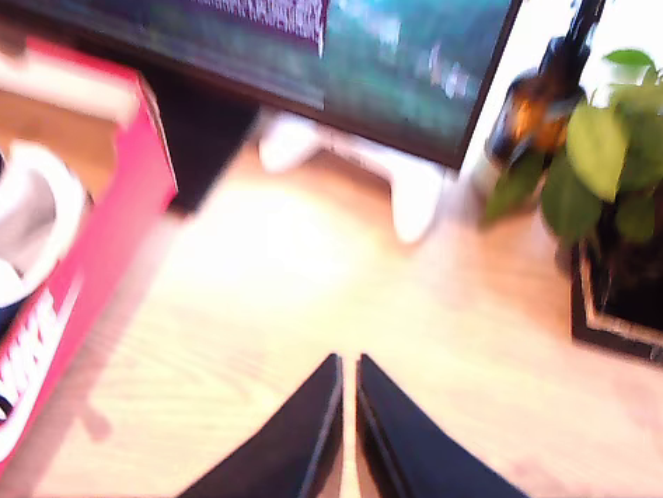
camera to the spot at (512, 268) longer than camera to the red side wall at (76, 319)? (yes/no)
yes

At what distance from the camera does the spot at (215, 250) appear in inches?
approximately 19.4 inches

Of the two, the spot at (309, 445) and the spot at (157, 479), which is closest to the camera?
the spot at (309, 445)

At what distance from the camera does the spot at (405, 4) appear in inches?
approximately 13.2 inches

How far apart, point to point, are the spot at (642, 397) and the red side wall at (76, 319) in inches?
approximately 15.3 inches

